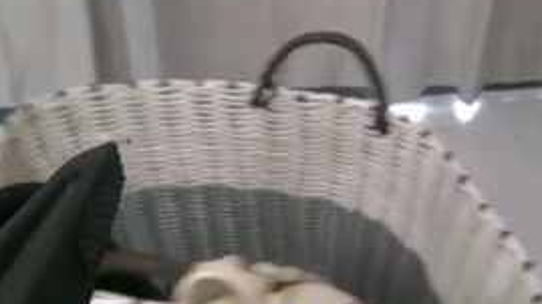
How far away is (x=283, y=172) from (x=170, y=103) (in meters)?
0.146

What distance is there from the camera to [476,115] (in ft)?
4.761

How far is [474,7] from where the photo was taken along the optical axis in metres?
1.340

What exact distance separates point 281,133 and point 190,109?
101 millimetres

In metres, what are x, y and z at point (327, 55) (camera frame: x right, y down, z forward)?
(0.124, -0.207, 1.412)

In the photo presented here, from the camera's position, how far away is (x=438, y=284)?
0.639m

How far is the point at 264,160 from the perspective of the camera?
2.429 feet

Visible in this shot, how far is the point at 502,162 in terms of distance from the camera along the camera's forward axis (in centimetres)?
132.3

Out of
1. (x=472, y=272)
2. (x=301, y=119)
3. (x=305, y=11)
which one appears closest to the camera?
(x=472, y=272)

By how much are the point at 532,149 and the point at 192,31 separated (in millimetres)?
752

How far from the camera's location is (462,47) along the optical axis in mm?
1401

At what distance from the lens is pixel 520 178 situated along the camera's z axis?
50.48 inches

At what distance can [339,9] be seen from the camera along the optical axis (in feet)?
4.451

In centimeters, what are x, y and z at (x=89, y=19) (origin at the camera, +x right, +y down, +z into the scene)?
(-33.6, -24.8, 125.7)

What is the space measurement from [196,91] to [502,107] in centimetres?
98.3

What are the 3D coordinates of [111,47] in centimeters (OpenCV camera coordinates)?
(-30.8, -20.4, 130.9)

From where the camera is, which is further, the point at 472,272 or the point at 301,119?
the point at 301,119

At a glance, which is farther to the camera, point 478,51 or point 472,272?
point 478,51

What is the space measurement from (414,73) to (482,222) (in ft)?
3.000

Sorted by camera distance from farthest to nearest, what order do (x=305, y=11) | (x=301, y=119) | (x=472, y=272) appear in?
1. (x=305, y=11)
2. (x=301, y=119)
3. (x=472, y=272)

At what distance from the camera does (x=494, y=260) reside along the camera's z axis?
0.537 metres

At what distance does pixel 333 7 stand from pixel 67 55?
1.766 feet
